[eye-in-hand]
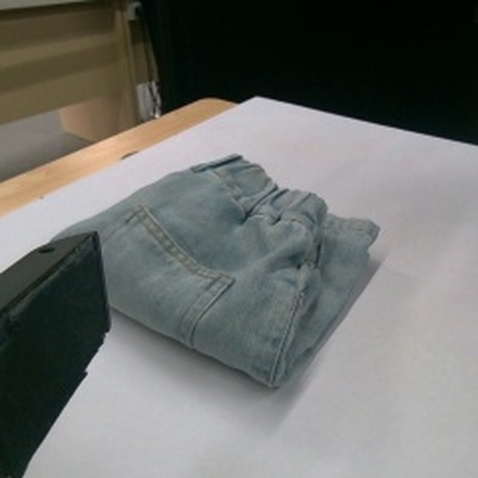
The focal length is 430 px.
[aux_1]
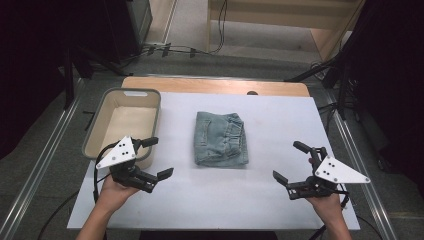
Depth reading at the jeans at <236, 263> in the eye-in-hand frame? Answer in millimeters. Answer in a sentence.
From the lens, the jeans at <236, 263> in the eye-in-hand frame is about 282 millimeters away.
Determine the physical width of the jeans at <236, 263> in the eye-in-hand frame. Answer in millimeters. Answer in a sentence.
From the image, the width of the jeans at <236, 263> in the eye-in-hand frame is estimated at 176 millimeters.
